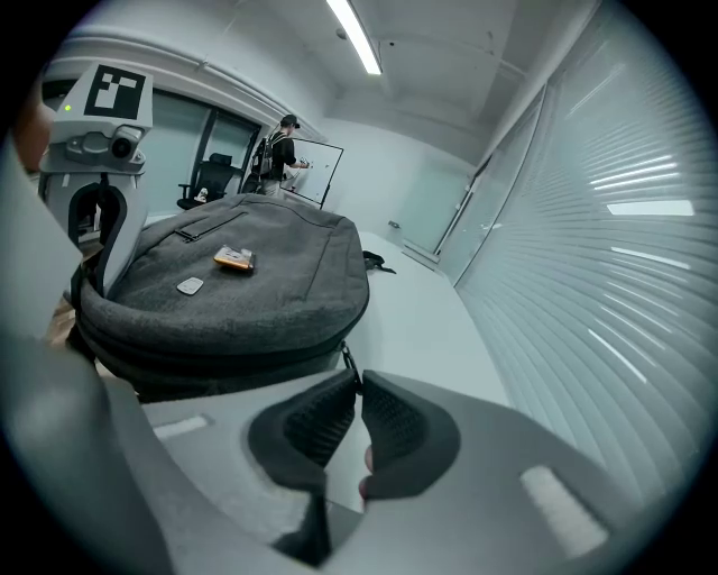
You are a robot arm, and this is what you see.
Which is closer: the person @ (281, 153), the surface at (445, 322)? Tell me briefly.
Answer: Closer: the surface at (445, 322)
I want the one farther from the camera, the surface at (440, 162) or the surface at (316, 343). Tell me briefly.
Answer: The surface at (440, 162), by depth.
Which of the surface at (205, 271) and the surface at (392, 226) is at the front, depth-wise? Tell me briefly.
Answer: I'd say the surface at (205, 271).
